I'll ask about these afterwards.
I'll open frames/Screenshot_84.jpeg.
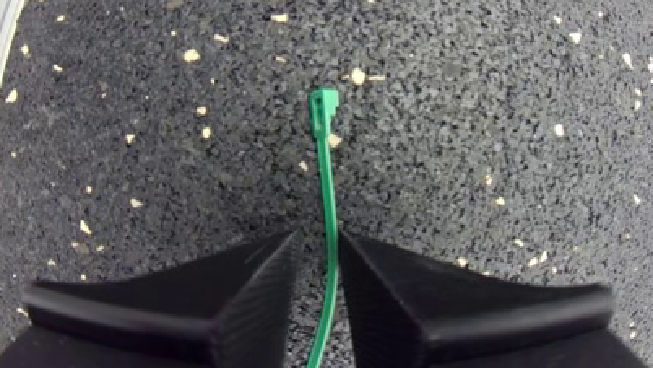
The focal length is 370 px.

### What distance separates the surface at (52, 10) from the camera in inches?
Around 4.5 inches.

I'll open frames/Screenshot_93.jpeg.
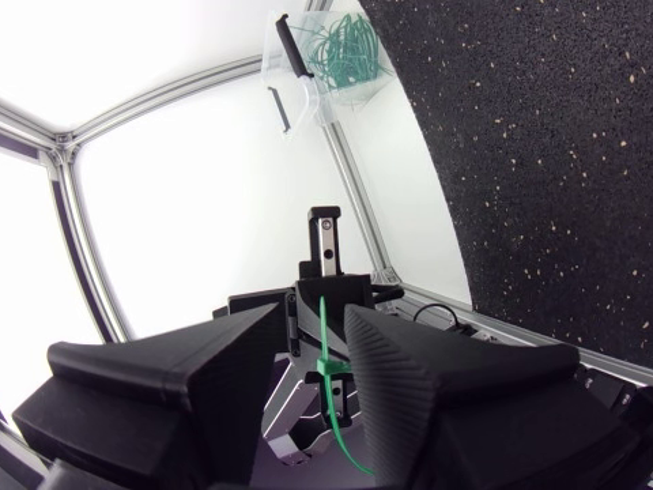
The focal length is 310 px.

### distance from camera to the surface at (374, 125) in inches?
24.2 inches from the camera.

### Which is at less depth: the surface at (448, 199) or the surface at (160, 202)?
The surface at (448, 199) sits closer.

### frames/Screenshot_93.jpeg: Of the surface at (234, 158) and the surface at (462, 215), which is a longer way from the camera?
the surface at (234, 158)

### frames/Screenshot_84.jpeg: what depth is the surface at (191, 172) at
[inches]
Depth: 4.6 inches.

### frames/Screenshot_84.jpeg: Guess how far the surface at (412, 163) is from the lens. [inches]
I'd estimate 4.6 inches.

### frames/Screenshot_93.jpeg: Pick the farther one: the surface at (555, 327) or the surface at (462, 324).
The surface at (462, 324) is more distant.

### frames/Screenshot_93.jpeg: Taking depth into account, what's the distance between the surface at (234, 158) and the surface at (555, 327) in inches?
Approximately 30.6 inches.

